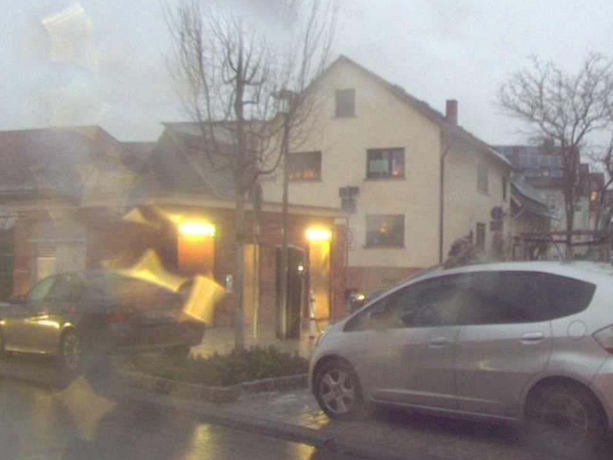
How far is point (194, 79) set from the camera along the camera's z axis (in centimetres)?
1043

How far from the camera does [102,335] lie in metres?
10.9

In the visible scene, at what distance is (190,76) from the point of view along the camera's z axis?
34.8 ft

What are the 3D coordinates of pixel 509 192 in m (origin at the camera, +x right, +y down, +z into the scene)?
(11.12, -2.01, 40.95)

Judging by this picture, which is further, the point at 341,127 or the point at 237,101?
the point at 341,127

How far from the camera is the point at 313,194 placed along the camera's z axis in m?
32.8

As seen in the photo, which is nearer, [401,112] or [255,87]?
[255,87]

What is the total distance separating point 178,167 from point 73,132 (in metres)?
12.8

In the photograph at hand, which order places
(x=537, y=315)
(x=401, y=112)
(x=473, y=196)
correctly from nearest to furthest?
1. (x=537, y=315)
2. (x=401, y=112)
3. (x=473, y=196)

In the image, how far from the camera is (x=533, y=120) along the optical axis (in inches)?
458

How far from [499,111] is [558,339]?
642 centimetres

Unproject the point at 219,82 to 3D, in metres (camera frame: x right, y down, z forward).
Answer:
(-1.10, -1.88, 10.44)

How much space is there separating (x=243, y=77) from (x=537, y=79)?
4794 mm

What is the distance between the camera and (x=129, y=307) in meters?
11.0

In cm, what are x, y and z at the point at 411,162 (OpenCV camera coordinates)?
(422, -262, 3058)

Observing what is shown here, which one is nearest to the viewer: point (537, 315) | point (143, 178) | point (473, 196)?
point (537, 315)

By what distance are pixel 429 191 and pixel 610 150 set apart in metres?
17.9

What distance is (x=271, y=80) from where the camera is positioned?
9.52 m

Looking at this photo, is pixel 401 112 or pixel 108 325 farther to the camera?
pixel 401 112

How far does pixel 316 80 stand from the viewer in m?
10.1

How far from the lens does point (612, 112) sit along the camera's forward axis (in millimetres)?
11650

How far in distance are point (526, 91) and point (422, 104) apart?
26375mm

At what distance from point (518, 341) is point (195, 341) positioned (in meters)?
6.33
